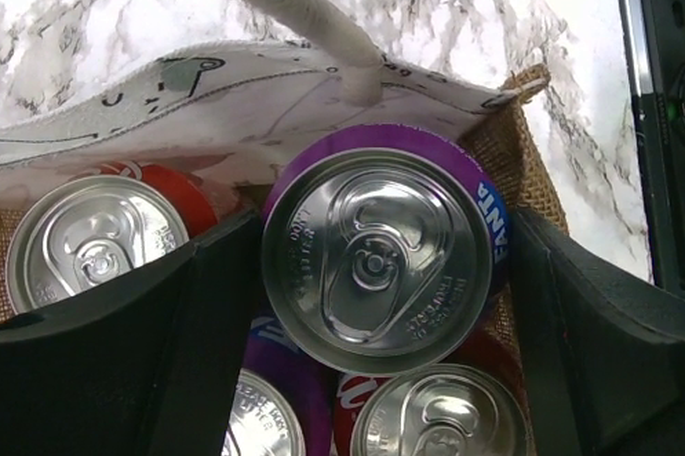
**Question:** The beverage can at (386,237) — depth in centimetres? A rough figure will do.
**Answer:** 13

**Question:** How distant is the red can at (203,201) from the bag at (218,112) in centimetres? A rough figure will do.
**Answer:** 3

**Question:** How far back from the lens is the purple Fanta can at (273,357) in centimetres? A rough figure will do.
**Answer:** 17

